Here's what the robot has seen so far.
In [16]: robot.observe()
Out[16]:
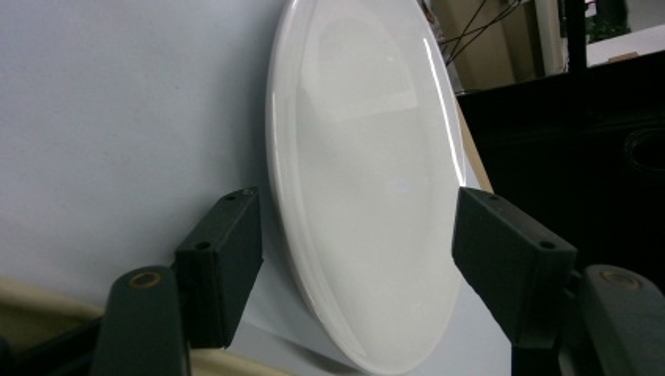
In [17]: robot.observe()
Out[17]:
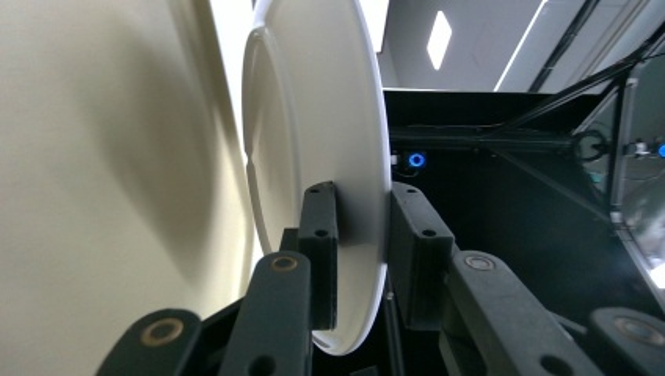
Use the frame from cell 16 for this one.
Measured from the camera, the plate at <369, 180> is 18 centimeters away.
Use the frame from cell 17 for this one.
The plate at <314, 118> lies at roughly 16 centimeters from the camera.
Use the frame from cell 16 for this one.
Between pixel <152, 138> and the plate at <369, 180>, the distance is 11 centimeters.
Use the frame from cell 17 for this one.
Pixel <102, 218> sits 13 centimeters from the camera.
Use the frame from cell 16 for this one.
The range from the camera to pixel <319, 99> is 15 centimeters.
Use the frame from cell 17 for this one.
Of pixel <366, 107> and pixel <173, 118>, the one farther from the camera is pixel <173, 118>.
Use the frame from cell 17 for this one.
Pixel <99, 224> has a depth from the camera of 12 centimeters.
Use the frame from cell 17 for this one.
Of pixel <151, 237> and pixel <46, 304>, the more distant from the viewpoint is pixel <151, 237>.
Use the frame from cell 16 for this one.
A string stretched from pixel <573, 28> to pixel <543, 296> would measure 103 centimeters.
